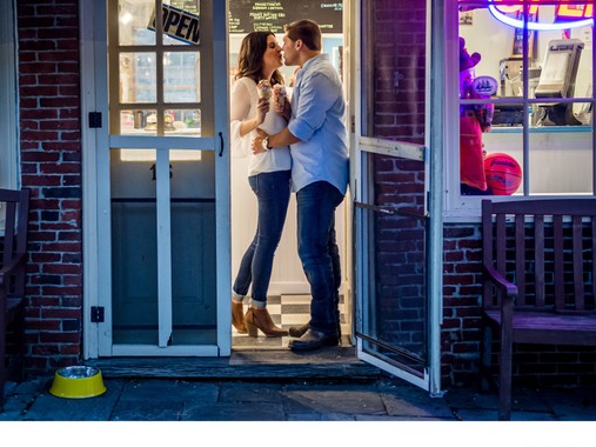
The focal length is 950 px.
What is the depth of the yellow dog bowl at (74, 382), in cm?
550.4
